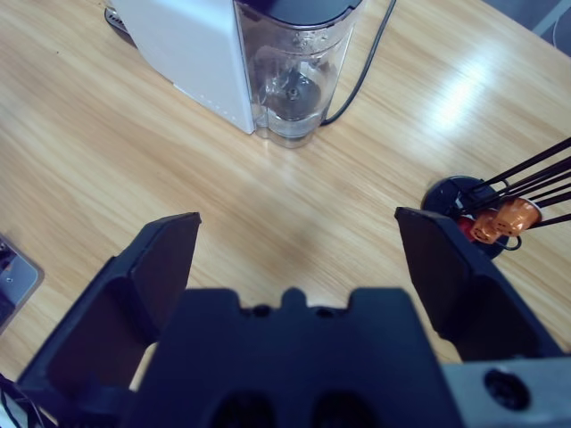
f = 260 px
**farther from camera: pixel 139,127 than pixel 526,42? (Y/N)**
N.

**What's the camera depth reading for pixel 464,29?**
0.393 m.

**is pixel 297,83 nearer to camera compared to pixel 531,54
(Y/N)**
Y.

